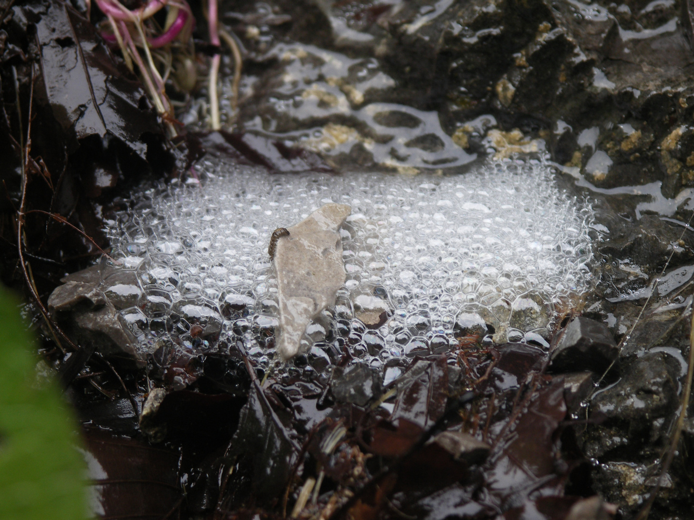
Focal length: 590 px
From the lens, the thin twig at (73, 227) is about 9.2 inches away.
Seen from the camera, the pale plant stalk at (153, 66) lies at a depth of 10.7 inches.
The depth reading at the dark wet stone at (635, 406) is 7.4 inches.
